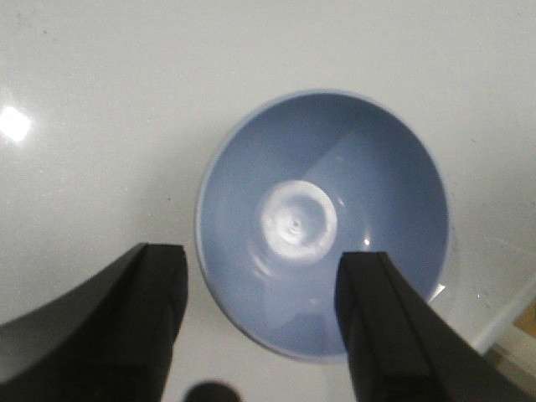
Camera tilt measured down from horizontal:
82°
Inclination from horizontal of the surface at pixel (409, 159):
61°
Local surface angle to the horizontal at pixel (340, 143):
58°
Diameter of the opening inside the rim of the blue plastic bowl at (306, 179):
12.5 centimetres
